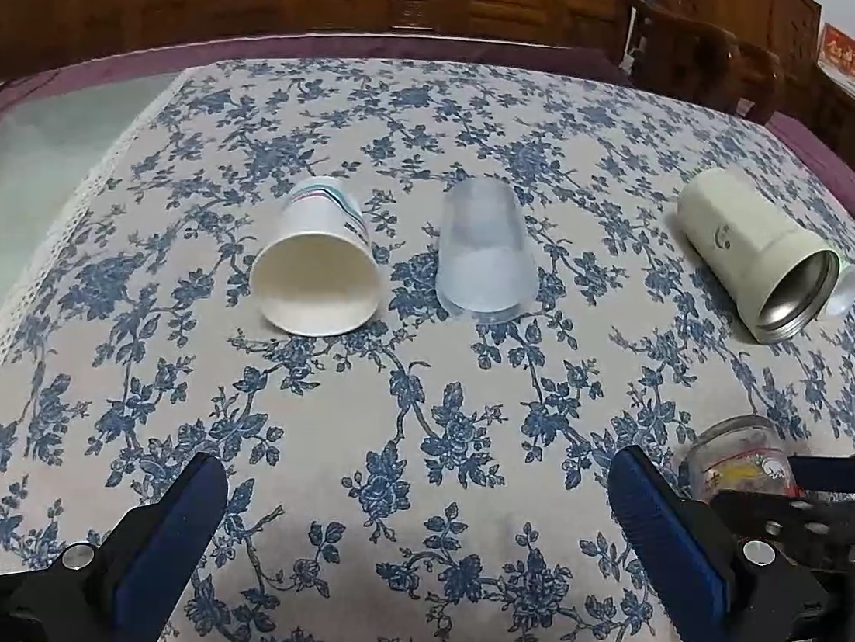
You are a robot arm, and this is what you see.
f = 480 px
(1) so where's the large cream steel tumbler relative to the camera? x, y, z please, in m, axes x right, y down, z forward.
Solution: 0.236, -0.030, 0.247
